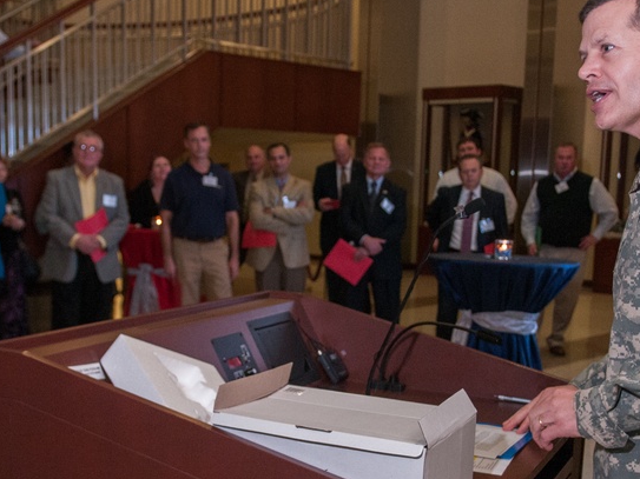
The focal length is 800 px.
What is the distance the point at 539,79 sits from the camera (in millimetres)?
7741

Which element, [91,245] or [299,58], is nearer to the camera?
[91,245]

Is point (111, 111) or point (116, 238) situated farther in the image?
point (111, 111)

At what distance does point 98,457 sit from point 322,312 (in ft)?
3.01

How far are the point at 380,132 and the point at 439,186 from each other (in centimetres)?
331

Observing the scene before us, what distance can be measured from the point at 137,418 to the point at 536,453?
71cm

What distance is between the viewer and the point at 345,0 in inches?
329

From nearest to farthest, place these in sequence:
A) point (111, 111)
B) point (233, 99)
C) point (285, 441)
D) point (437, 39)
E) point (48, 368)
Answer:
point (285, 441)
point (48, 368)
point (111, 111)
point (233, 99)
point (437, 39)

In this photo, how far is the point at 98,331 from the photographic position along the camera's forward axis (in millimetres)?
1657

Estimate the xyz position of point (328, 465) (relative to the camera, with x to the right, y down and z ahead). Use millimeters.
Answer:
(11, 318, 1120)

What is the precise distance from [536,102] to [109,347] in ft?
22.3

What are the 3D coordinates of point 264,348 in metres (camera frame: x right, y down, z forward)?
(-0.14, 0.27, 1.95)

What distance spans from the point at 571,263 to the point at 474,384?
1.87 m

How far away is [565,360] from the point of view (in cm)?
571

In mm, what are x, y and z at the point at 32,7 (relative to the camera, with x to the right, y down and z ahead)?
(-2925, -2359, 8069)

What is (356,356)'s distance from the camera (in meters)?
2.08

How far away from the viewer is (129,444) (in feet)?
4.18

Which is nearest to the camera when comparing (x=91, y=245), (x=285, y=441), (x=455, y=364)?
(x=285, y=441)

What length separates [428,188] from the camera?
886cm

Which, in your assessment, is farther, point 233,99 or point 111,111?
point 233,99

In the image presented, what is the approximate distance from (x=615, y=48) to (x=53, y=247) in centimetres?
421

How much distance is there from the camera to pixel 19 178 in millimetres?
5248

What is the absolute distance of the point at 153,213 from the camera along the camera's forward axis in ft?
18.6
